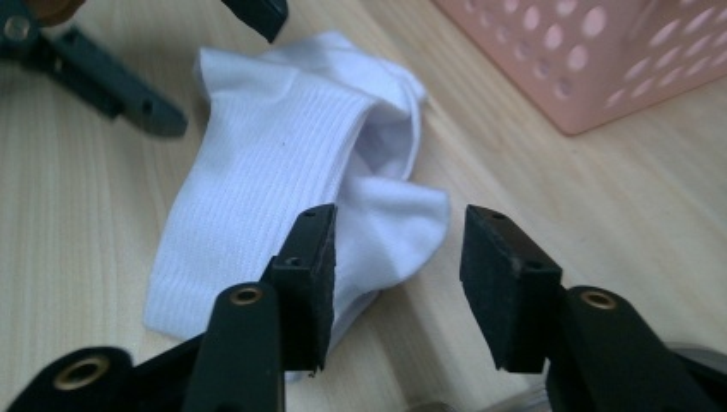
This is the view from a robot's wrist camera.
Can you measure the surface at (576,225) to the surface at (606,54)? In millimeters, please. 66 mm
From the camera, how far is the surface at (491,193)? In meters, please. 0.165 m
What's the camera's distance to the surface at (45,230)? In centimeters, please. 17.6 cm
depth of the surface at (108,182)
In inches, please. 7.4 in
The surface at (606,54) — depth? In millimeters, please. 136 mm
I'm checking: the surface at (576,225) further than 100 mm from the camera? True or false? true
